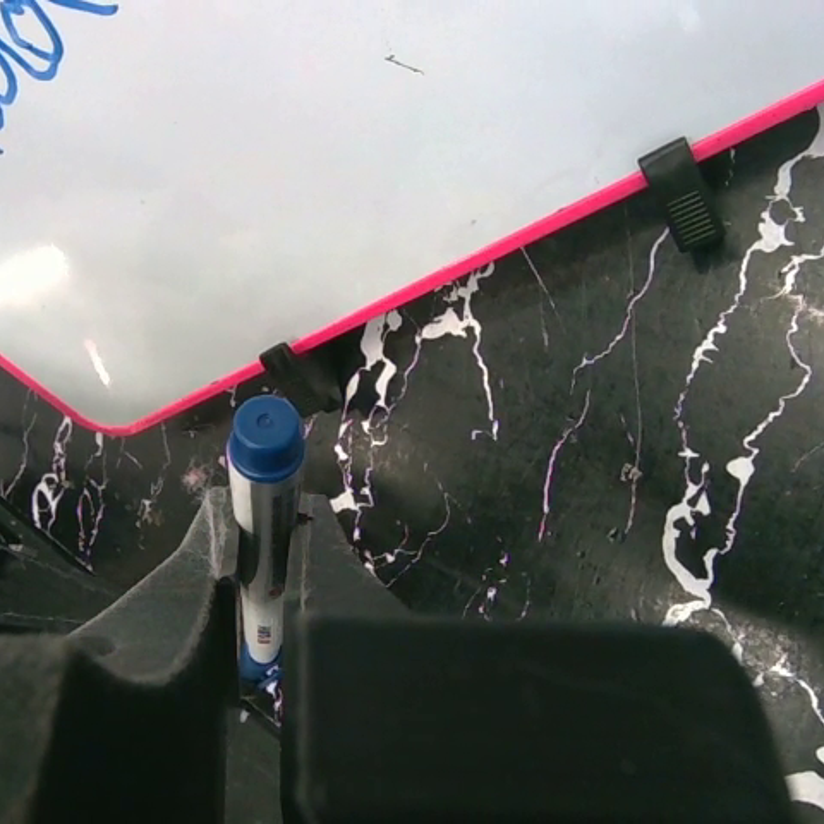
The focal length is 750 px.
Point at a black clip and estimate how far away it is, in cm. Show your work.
Position in the image: (668, 167)
Edge pixels: (660, 148), (707, 248)
Size in the image = √((707 - 660)² + (248 - 148)²) = 110 px
Physical size ≈ 3.2 cm
Depth = focal length × physical size / size in the image = 750 × 3.2 / 110 = 21.8 cm
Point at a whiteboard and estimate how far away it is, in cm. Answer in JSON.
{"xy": [158, 184], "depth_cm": 25.3}
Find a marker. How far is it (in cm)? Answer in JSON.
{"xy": [265, 445], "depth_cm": 10.0}
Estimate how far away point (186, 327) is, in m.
0.302
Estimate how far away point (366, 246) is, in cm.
25.4
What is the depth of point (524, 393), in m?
0.264
